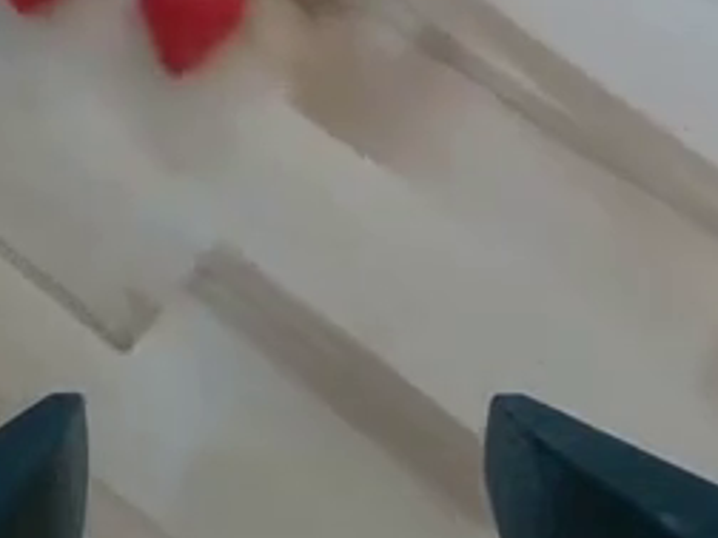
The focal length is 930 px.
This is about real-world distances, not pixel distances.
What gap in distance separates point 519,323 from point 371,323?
4.1cm

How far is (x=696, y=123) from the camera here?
0.903 ft

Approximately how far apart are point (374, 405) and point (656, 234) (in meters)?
0.091

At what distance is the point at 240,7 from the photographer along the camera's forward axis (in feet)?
0.862

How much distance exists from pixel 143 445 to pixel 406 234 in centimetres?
9.6

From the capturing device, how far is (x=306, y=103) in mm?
274

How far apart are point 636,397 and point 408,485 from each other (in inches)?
2.60

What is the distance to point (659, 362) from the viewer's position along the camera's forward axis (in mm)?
266

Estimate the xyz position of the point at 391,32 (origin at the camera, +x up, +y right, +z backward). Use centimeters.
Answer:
(6.9, 0.8, -27.7)

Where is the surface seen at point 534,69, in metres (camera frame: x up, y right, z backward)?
(0.057, 0.049, -0.277)

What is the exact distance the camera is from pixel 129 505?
10.09 inches

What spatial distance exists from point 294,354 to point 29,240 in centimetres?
8.6

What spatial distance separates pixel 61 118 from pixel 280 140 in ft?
0.220

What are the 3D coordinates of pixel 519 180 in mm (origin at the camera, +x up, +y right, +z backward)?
(25, 44, -272)

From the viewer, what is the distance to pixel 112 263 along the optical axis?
0.872ft

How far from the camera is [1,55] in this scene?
0.274 metres

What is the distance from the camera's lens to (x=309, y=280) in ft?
0.875

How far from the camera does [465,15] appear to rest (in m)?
0.279
